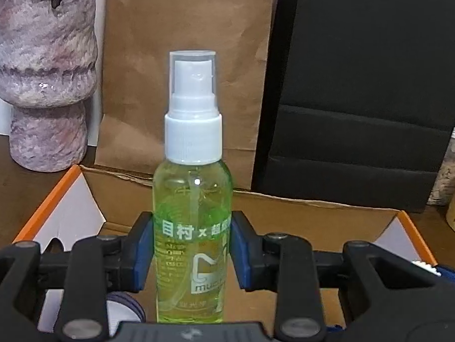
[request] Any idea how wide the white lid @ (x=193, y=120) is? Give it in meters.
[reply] 0.017 m
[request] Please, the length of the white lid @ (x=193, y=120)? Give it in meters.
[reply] 0.040 m
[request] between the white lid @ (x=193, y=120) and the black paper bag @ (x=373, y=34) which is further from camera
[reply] The black paper bag
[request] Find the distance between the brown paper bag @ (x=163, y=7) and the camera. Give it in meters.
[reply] 0.429 m
